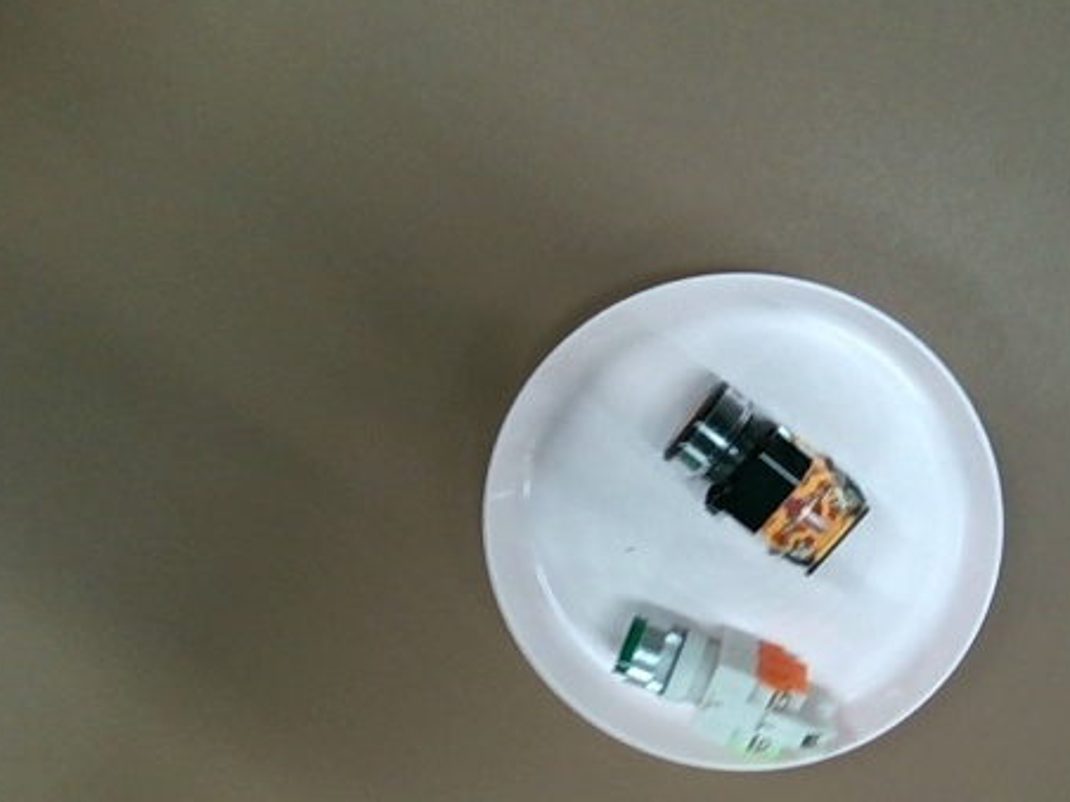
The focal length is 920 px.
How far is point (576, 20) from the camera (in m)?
0.305
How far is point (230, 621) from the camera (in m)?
0.382
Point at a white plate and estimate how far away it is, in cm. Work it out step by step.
Position in the image: (604, 531)
Edge pixels: (484, 522), (1002, 522)
Size in the image = 1002 - 484 = 518 px
Actual size ~ 18.6 cm
Distance = focal length * actual size / size in the image = 920 * 18.6 / 518 = 33.0 cm
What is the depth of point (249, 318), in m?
0.346
